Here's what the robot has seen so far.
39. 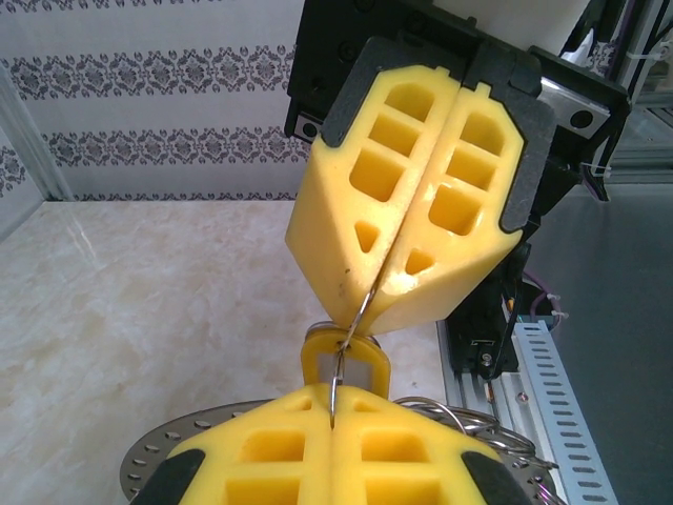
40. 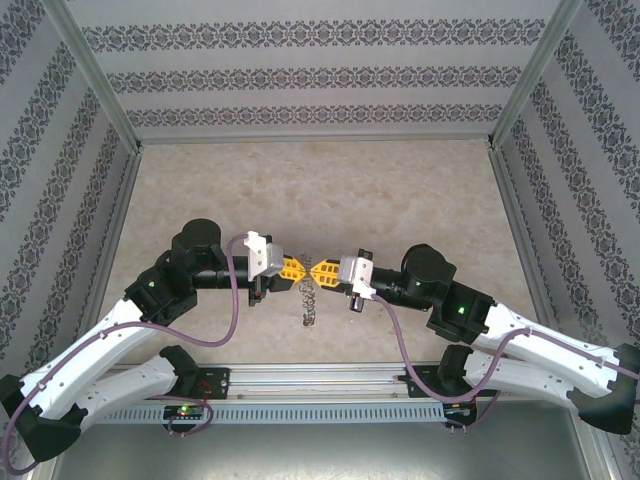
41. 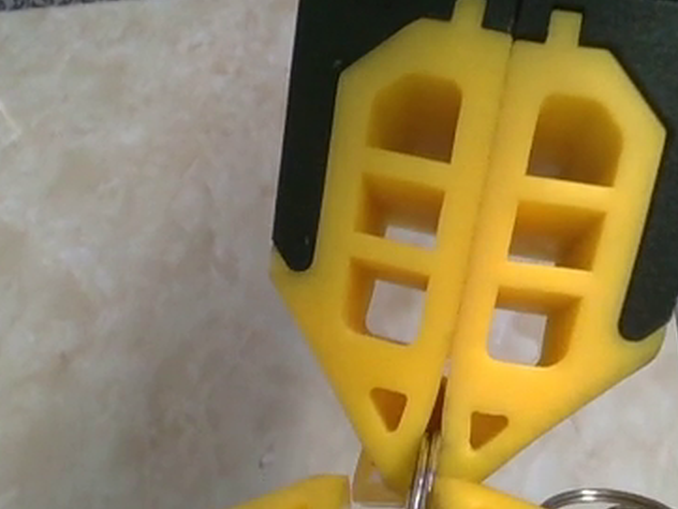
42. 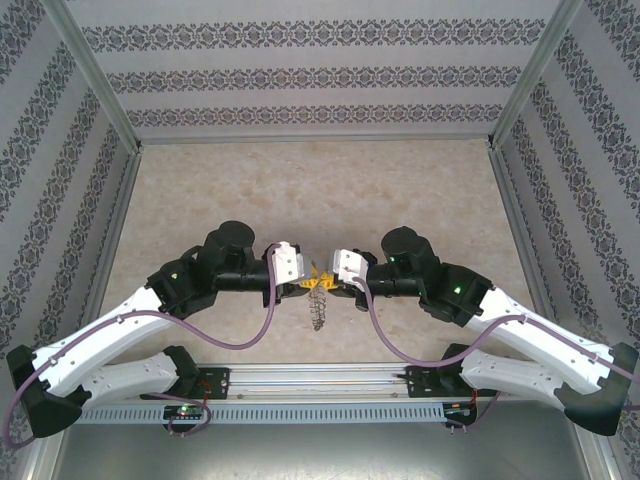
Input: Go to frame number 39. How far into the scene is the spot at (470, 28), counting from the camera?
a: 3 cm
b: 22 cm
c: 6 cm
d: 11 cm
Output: d
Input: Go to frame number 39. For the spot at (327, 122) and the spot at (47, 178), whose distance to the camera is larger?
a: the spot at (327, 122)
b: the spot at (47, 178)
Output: b
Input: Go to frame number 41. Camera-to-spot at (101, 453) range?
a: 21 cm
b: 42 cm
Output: b
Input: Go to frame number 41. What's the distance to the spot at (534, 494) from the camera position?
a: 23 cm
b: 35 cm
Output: b
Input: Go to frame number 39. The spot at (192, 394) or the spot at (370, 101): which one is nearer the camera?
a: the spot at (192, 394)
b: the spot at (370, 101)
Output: b
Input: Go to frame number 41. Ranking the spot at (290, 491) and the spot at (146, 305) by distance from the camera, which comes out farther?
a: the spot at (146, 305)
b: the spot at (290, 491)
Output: a
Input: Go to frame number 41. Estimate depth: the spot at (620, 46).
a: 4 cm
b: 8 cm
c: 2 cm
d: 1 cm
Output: b
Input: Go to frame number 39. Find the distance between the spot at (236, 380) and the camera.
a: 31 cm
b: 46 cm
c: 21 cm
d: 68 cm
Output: b
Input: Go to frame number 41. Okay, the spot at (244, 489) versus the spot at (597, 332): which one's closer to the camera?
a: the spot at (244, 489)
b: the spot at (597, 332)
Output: b
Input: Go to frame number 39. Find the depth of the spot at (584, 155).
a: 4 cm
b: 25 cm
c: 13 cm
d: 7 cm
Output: c
